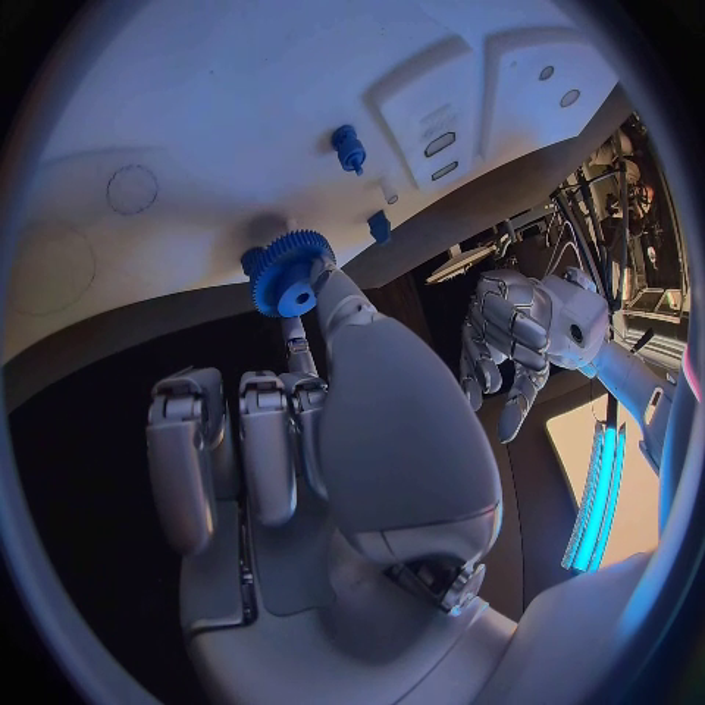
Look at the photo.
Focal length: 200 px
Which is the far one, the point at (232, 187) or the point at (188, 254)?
point at (188, 254)
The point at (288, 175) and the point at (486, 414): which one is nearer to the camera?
point at (288, 175)
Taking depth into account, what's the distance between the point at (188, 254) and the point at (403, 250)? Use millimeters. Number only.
363
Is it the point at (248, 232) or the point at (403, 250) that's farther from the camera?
point at (403, 250)
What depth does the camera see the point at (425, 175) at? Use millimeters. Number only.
126
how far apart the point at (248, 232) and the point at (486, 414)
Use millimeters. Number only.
2790
